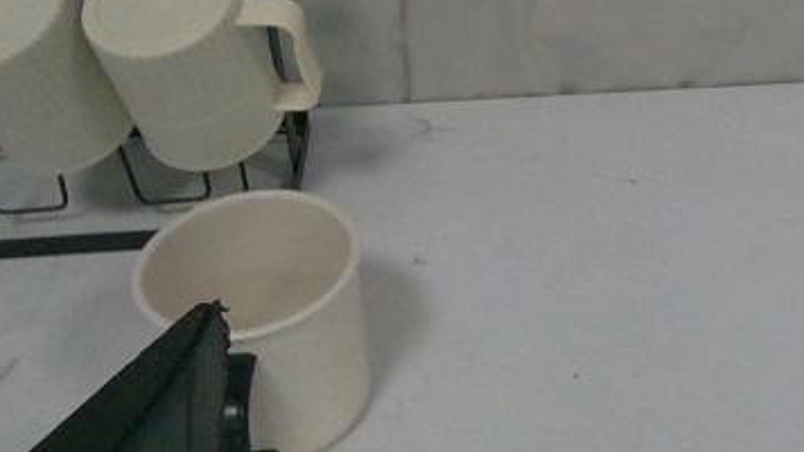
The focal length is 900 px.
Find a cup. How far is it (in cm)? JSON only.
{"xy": [269, 254], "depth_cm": 42.6}
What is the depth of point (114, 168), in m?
0.56
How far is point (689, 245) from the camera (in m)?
0.51
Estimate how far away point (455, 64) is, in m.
0.63
